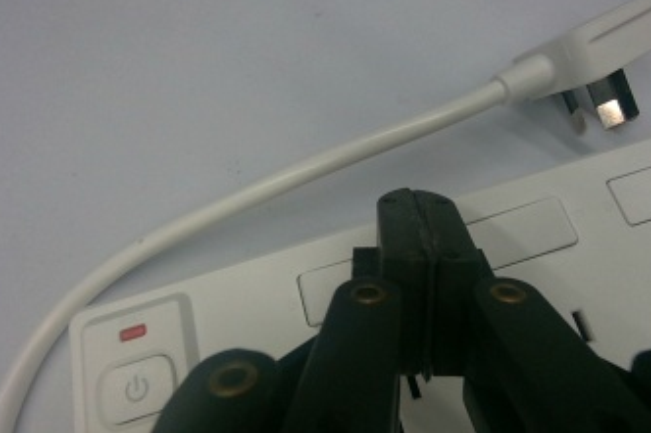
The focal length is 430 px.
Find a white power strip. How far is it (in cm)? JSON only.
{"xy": [642, 232], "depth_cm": 11.2}
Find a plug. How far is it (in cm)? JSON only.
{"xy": [581, 59], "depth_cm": 12.3}
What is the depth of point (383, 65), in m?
0.168
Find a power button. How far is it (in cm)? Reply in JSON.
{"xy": [140, 383], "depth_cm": 10.3}
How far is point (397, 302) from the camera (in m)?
0.070
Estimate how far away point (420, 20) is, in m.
0.175
